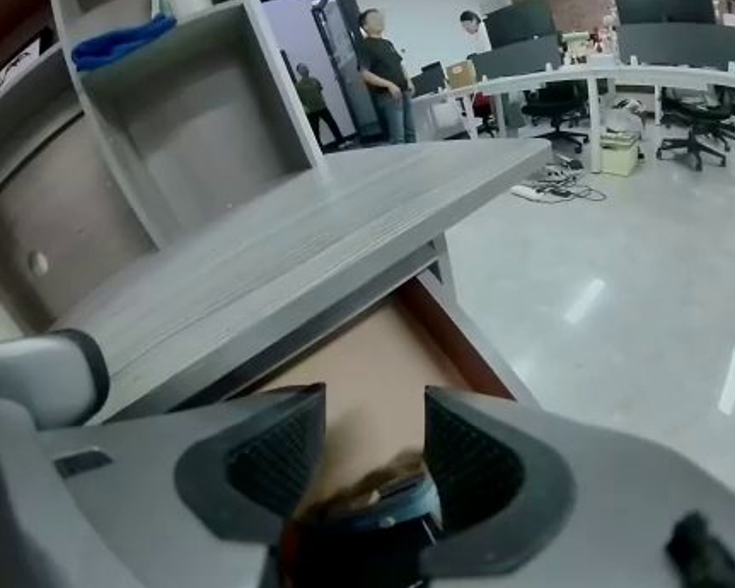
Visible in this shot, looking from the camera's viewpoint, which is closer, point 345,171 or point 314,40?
point 345,171

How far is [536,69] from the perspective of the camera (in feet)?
4.063

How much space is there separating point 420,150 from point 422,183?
0.323 ft

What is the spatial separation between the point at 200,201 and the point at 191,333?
17.00 inches

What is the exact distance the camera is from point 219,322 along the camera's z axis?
0.093 meters

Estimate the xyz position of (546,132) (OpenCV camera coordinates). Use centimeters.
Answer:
(201.3, -176.4, 216.5)

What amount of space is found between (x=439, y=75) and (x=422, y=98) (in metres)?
0.322

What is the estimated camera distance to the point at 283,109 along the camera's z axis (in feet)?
1.028

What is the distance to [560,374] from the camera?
2.170ft

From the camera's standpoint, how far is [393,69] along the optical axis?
5.888ft

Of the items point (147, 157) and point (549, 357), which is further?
point (549, 357)

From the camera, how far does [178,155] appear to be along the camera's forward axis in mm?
355

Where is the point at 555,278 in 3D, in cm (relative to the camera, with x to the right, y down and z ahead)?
(77.4, -4.7, 92.0)

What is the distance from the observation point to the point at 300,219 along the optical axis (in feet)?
0.525

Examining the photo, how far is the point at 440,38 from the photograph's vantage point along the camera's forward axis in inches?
97.31

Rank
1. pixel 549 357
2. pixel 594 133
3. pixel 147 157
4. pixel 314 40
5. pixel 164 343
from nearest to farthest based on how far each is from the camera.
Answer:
1. pixel 164 343
2. pixel 147 157
3. pixel 549 357
4. pixel 594 133
5. pixel 314 40

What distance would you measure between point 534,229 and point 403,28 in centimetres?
330.4

